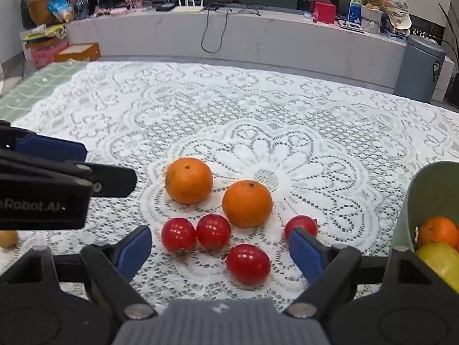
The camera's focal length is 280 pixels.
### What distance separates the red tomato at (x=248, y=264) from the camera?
20.1 cm

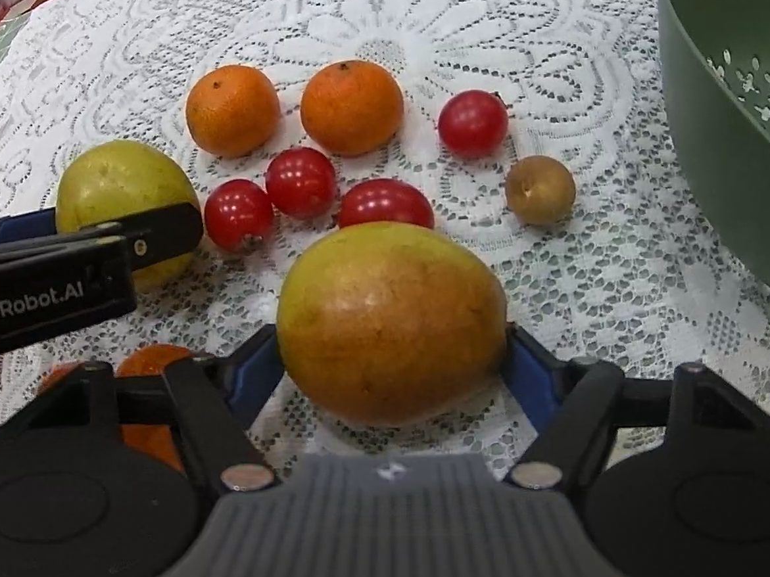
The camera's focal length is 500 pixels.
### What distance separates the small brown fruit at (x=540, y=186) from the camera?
17.2 cm

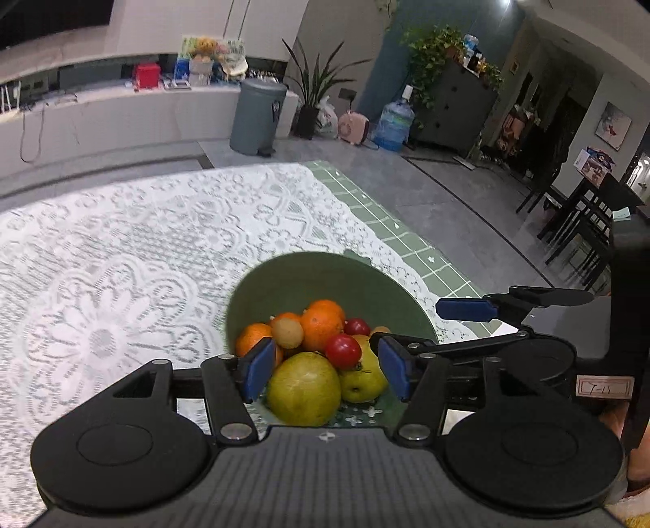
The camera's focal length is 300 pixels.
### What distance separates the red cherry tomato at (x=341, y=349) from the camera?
24.4 cm

